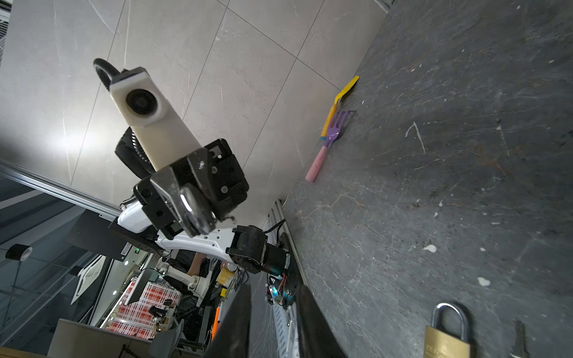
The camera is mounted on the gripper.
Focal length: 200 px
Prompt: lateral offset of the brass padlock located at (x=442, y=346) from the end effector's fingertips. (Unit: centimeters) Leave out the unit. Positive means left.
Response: -15.2

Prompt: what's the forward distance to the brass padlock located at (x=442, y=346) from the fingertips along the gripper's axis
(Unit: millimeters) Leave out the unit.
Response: 34

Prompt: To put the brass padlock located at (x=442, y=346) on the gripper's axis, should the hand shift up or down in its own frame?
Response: down

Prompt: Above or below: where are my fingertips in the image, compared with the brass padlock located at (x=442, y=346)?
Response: above

